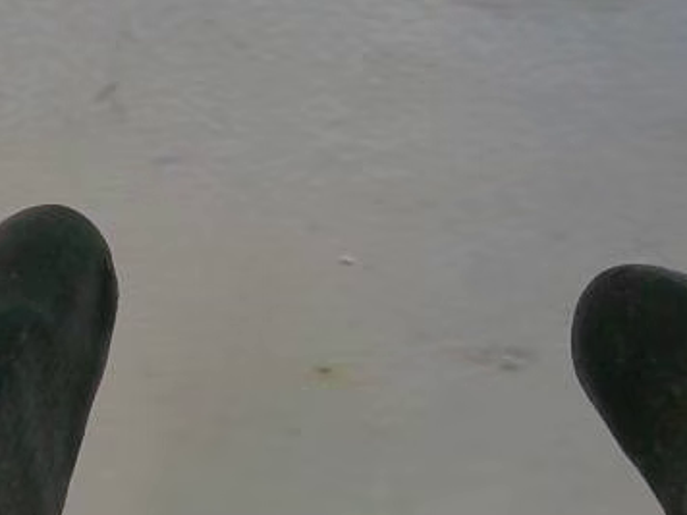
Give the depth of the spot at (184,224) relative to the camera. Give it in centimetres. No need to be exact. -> 29 centimeters
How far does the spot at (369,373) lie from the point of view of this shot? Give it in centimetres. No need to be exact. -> 33 centimeters
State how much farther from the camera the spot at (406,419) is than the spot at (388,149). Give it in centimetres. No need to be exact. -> 8 centimeters
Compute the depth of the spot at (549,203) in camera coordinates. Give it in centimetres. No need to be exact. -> 29 centimeters
